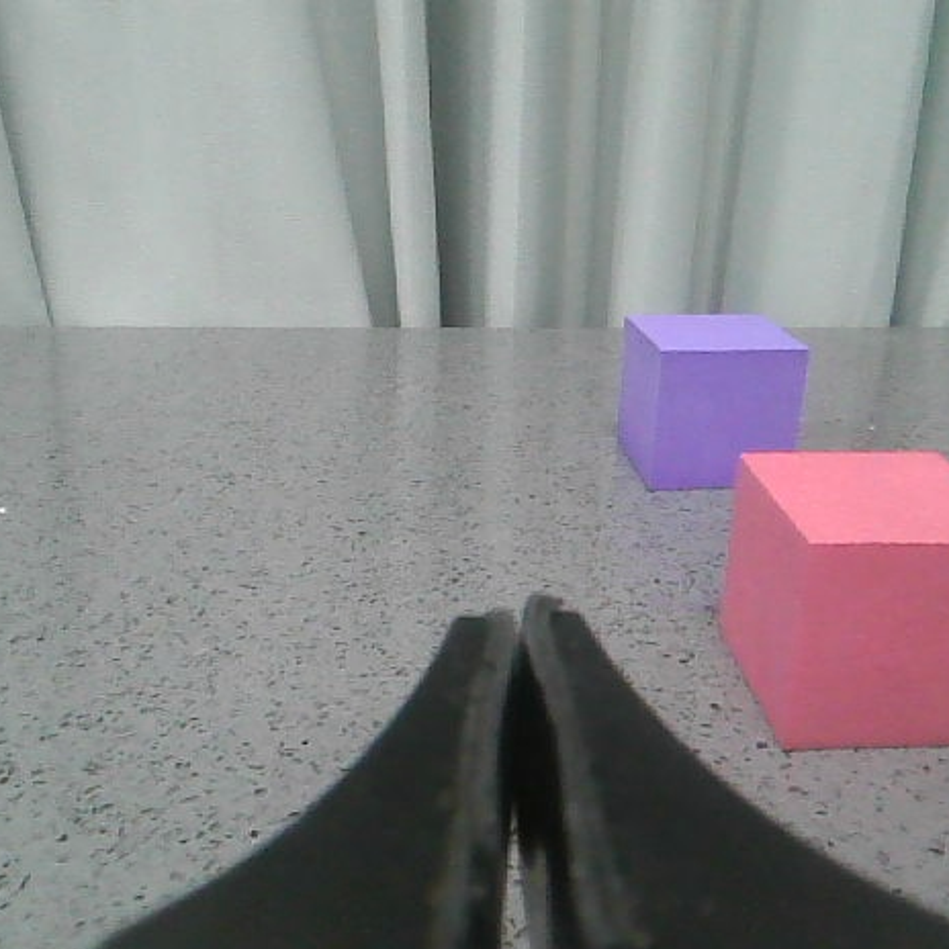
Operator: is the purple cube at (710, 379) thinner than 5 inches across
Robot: Yes
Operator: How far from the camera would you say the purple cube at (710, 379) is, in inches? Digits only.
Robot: 15.6
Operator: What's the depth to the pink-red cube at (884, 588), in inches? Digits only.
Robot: 9.5
